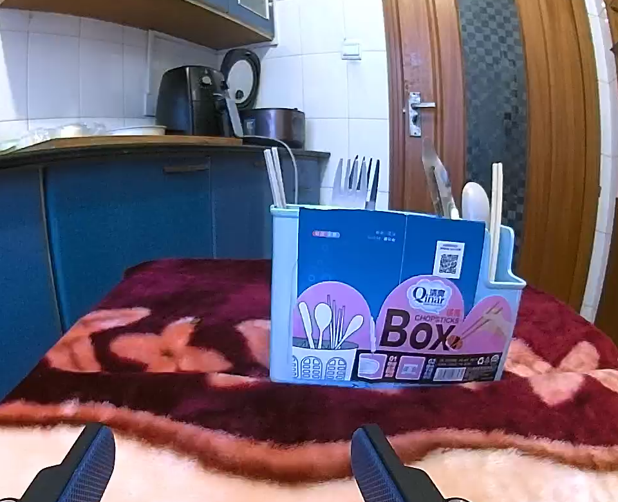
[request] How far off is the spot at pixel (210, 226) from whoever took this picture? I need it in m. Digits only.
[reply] 1.0
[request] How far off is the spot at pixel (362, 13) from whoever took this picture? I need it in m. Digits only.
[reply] 1.5
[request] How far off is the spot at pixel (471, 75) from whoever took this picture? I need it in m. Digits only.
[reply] 1.4
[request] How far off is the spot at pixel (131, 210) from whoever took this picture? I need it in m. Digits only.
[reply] 0.7
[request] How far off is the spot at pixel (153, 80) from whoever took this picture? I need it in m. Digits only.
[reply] 1.4
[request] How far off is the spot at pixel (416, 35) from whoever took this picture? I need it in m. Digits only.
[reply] 1.4
